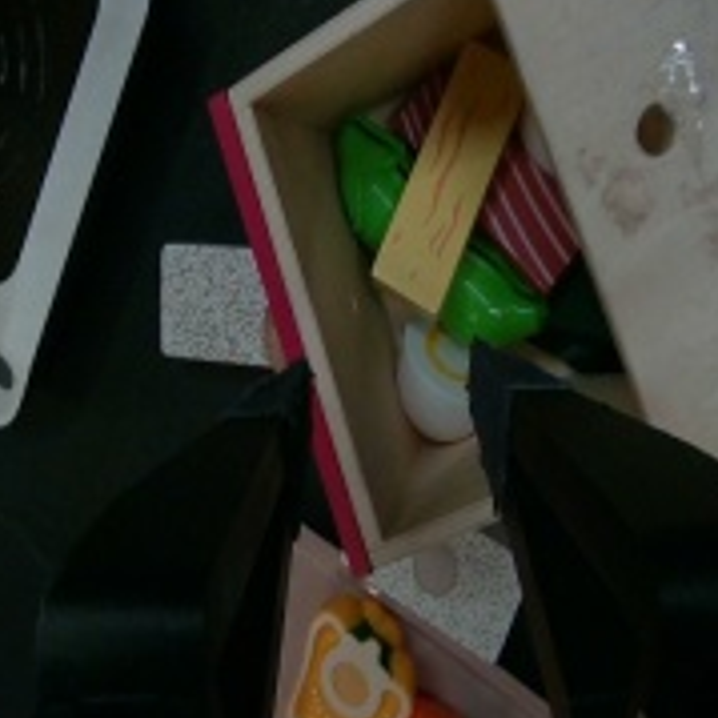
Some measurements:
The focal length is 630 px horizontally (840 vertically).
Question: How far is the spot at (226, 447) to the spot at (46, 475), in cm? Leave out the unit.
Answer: 28.7

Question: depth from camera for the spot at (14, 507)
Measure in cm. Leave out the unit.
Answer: 35.4

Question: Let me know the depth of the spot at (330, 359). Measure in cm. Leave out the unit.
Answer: 19.4

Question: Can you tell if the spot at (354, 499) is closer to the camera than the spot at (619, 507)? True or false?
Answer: false

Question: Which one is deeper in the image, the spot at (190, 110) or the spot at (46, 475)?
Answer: spot at (46, 475)

